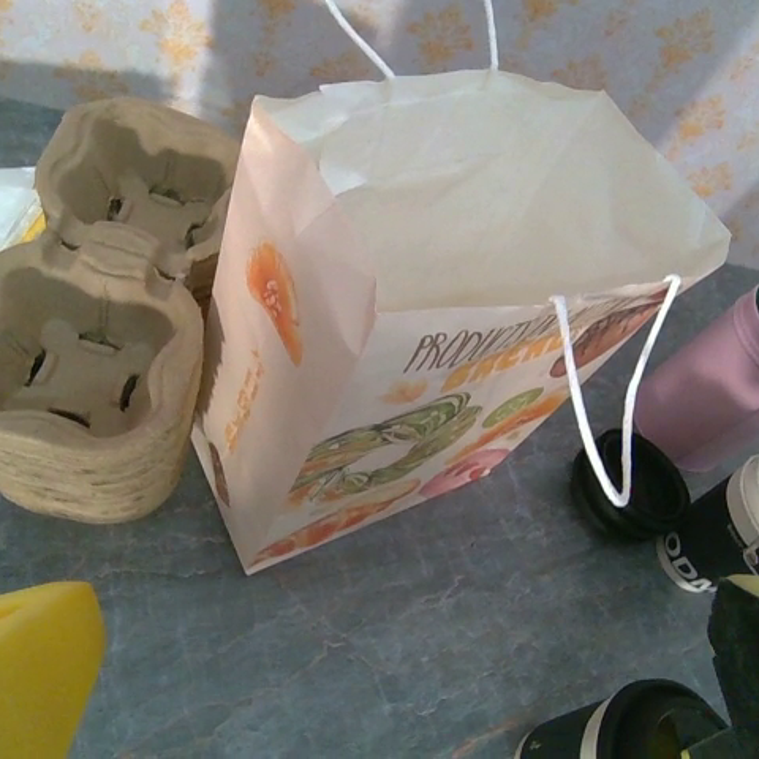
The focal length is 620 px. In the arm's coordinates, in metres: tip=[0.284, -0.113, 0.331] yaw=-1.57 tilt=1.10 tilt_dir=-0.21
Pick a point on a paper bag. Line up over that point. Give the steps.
Paper bag: pixel (434, 348)
Where the gripper would land: (191, 756)
Offset right in the image ≈ 0.037 m
Offset up in the image ≈ 0.108 m
Image right, in the arm's axes = (cos(yaw), sin(yaw)) = (cos(-1.57), sin(-1.57)) = (0.001, -1.000)
Image up, in the arm's axes = (-sin(yaw), cos(yaw)) = (1.000, 0.001)
Move = offset right × image right + offset up × image up = 0.037 × (0.001, -1.000) + 0.108 × (1.000, 0.001) = (0.108, -0.037) m
New position = tip + move = (0.284, -0.113) + (0.108, -0.037) = (0.392, -0.150) m
Length of the move = √(0.108² + (-0.037)²) = 0.114 m
Already lined up (within 0.02 m)? 0.114 ≥ 0.02, so no
